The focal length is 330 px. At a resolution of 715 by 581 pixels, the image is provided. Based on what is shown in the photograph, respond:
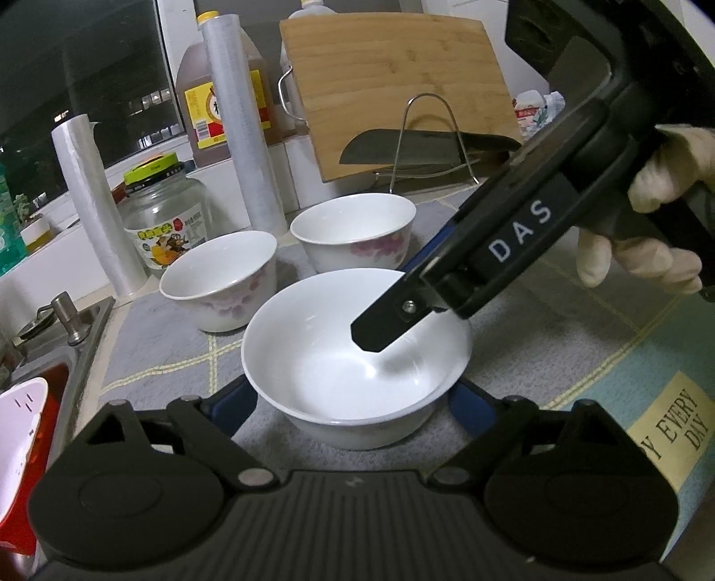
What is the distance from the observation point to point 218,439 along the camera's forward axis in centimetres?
7.4

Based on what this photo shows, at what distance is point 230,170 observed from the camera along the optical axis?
42.9 cm

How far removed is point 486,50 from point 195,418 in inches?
24.80

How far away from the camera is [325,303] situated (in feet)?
0.640

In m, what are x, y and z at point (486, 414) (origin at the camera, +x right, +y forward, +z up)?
(0.047, 0.105, -0.040)

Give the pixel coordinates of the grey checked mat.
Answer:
(536, 340)

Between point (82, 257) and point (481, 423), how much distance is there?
55.9 centimetres

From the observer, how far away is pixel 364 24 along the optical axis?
35.8 cm

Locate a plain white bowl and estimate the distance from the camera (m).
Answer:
[339, 371], 0.190 m

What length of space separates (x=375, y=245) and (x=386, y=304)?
0.130 m

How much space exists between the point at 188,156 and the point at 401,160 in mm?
350

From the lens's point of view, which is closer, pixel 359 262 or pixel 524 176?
pixel 524 176

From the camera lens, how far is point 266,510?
0.049m

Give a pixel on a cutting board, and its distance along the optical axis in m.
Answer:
(402, 90), 0.396 m

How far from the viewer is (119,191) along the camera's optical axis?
16.06 inches

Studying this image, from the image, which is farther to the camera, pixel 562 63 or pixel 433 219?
pixel 433 219

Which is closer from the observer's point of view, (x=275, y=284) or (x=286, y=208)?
(x=275, y=284)

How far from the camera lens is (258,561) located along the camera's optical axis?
0.122ft

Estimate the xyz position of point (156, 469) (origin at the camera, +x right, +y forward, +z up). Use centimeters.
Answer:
(-4.1, 5.3, -3.5)

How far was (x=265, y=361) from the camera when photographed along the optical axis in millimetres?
161

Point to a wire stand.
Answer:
(429,148)
